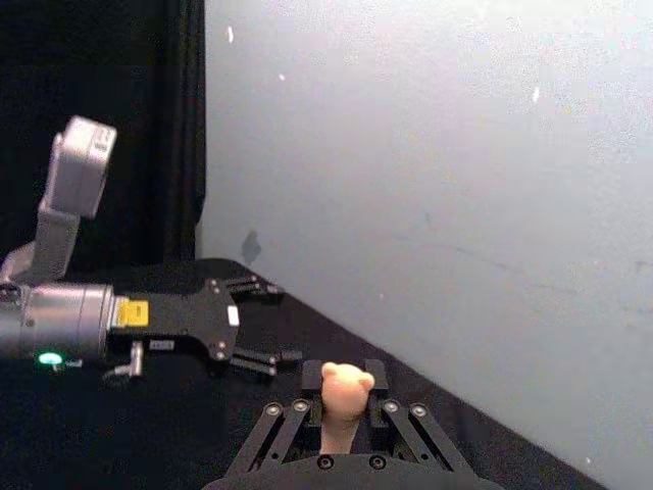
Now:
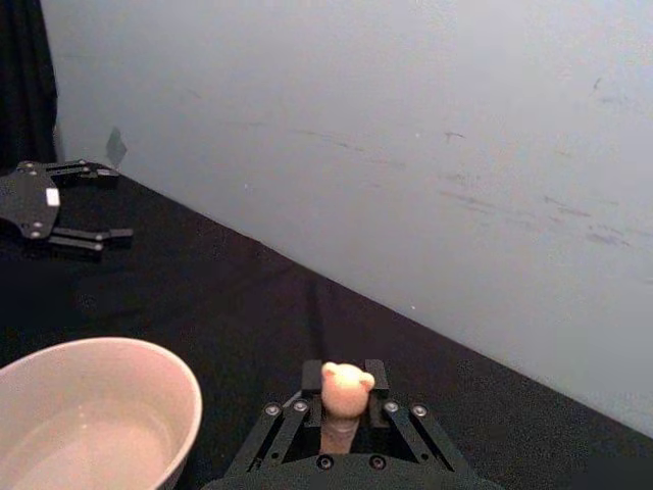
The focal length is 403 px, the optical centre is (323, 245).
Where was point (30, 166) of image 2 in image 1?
[214, 283]
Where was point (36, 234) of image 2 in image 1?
[221, 355]
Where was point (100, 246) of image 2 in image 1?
[274, 370]
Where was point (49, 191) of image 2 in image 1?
[230, 309]
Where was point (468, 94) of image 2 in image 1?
out of view
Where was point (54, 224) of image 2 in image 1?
[235, 344]
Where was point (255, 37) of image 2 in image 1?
[404, 155]
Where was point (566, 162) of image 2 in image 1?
out of view
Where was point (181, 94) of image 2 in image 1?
[321, 203]
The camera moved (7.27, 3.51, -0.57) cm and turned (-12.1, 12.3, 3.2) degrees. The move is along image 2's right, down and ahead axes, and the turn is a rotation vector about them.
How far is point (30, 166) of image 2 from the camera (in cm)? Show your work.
Match in image 1: (214, 283)
Lens distortion: small
Without the rotation = (214, 283) rotated by (12.1, -12.3, -3.2) degrees = (114, 206)
Parallax in x = 114 − 30 = 84 px
Pixels from centre = 114 − 323 = -209 px
Depth = (focal length × move right − pixels from centre × move ahead) ÷ parallax = (403 × 7.27 − (-209) × (-0.57)) ÷ 84 = (2929.81 − 119.13) ÷ 84 = 2810.68 ÷ 84 = 33.5 cm
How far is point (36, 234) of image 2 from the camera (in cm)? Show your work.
Match in image 1: (221, 355)
Lens distortion: small
Without the rotation = (221, 355) rotated by (12.1, -12.3, -3.2) degrees = (132, 280)
Parallax in x = 132 − 36 = 96 px
Pixels from centre = 132 − 323 = -191 px
Depth = (focal length × move right − pixels from centre × move ahead) ÷ parallax = (403 × 7.27 − (-191) × (-0.57)) ÷ 96 = (2929.81 − 108.87) ÷ 96 = 2820.94 ÷ 96 = 29.4 cm
